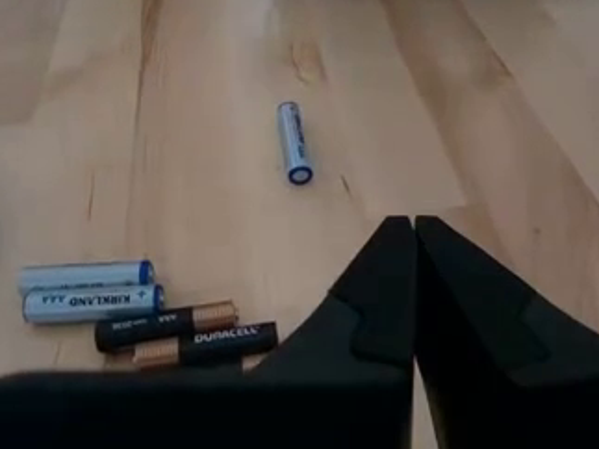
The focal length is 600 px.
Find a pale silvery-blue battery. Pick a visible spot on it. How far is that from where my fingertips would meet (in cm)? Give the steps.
Where the fingertips would meet: at (408, 244), depth ~ 11.0 cm
Pale silvery-blue battery: at (115, 273), depth ~ 20.0 cm
Forward = object depth - fingertip depth = 20.0 - 11.0 = 9.0 cm
Right of the fingertips ~ -8.9 cm
Down from the fingertips ~ 2.6 cm
Distance = sqrt(forward**2 + right**2 + down**2) = sqrt(9.0**2 + (-8.9)**2 + 2.6**2) = 12.9 cm
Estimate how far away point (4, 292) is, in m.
0.204
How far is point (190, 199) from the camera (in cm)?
23.8
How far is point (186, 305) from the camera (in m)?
0.202
